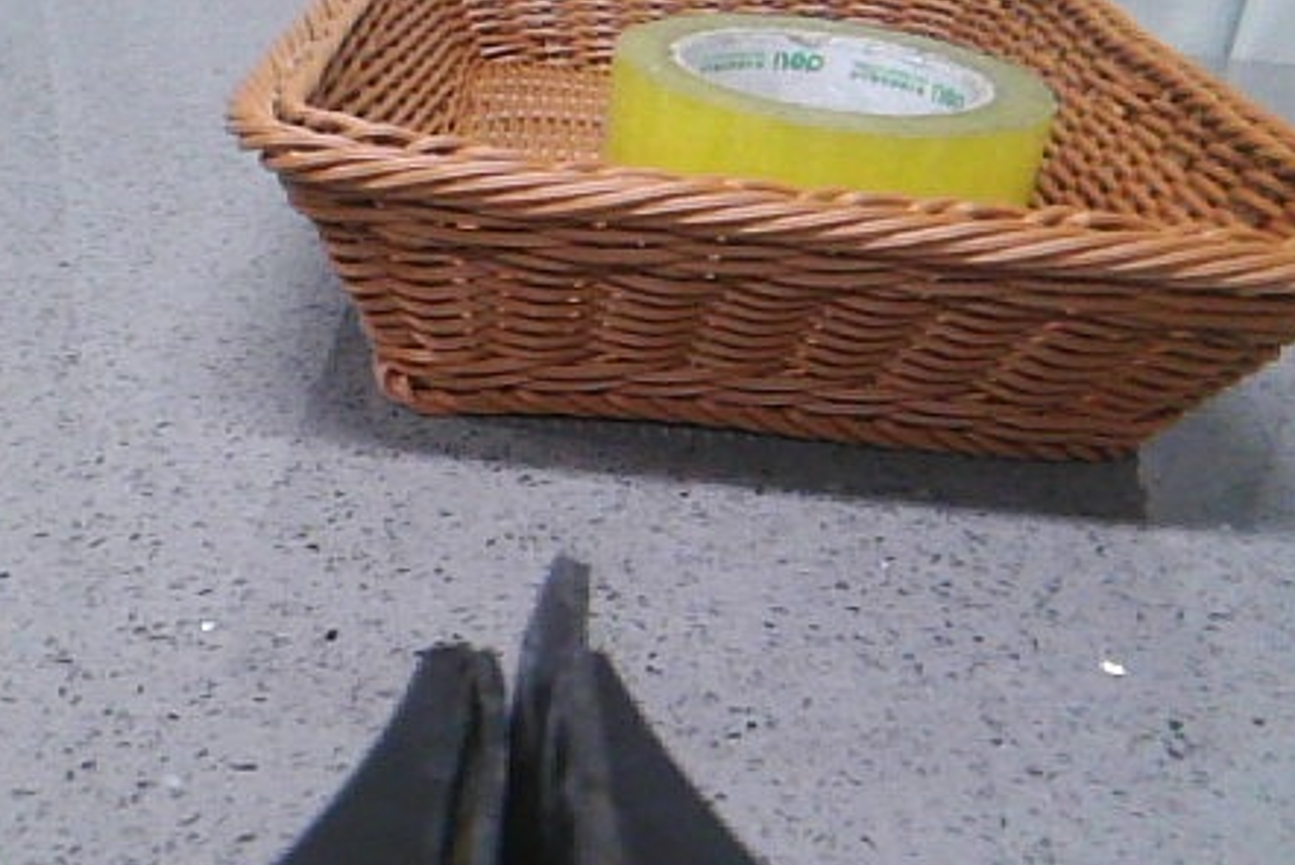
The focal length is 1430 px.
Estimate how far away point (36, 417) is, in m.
0.302
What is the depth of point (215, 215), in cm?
41.5
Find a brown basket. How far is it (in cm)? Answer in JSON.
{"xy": [522, 277], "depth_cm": 28.0}
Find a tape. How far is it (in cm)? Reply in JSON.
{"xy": [889, 124], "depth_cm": 32.0}
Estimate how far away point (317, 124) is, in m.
0.269
